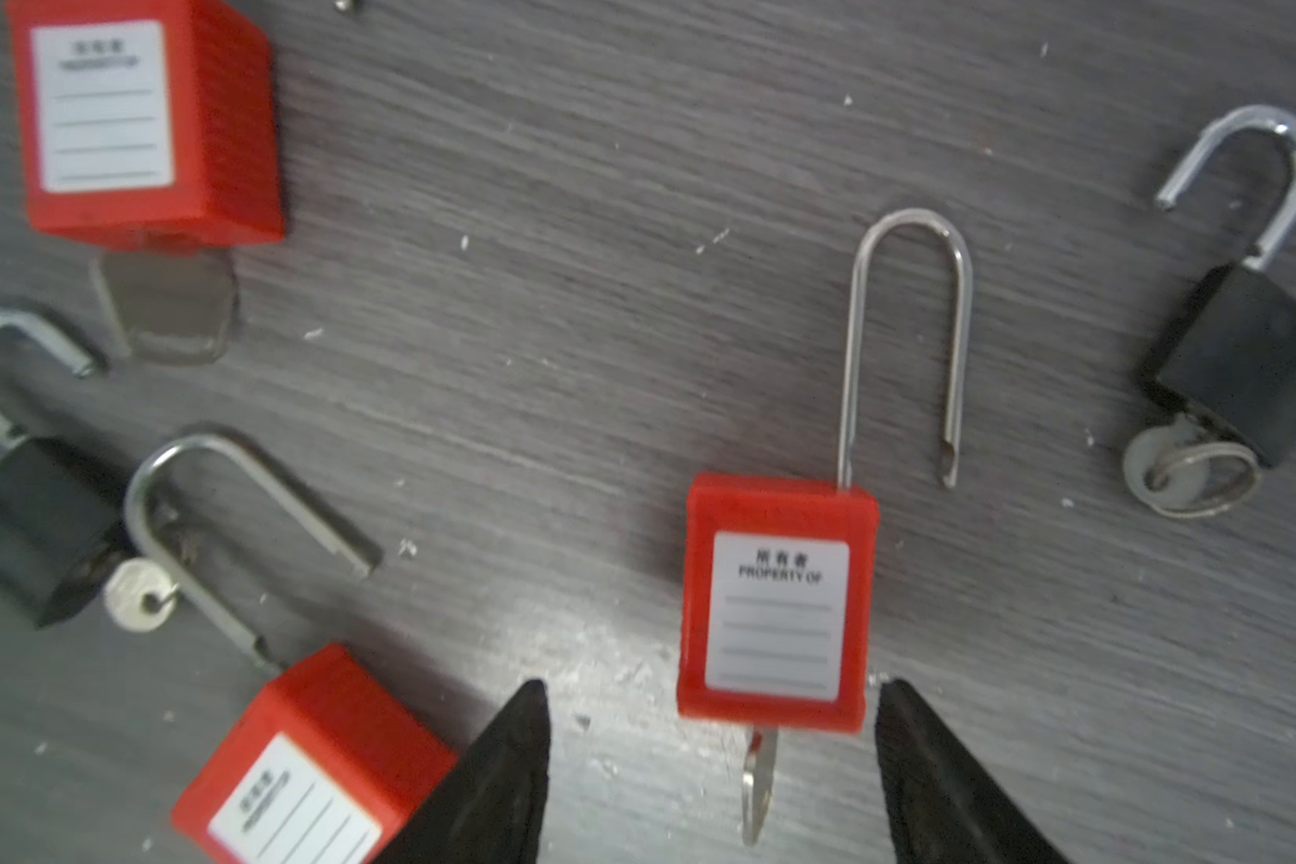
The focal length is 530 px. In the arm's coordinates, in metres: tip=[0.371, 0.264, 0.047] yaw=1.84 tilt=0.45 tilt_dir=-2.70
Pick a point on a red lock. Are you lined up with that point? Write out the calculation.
Red lock: pixel (777, 606)
Where the gripper would land: (717, 667)
Offset right in the image: about 0.012 m
Offset up in the image: about 0.012 m
Image right, in the arm's axes = (cos(yaw), sin(yaw)) = (cos(1.84), sin(1.84)) = (-0.266, 0.964)
Image up, in the arm's axes = (-sin(yaw), cos(yaw)) = (-0.964, -0.266)
Move = offset right * image right + offset up * image up = 0.012 * (-0.266, 0.964) + 0.012 * (-0.964, -0.266) = (-0.015, 0.008) m
Goal = tip + move = (0.371, 0.264) + (-0.015, 0.008) = (0.356, 0.272) m
Length of the move = sqrt((-0.015)^2 + 0.008^2) = 0.017 m
Lined up (within 0.02 m)? 0.017 < 0.02, so yes
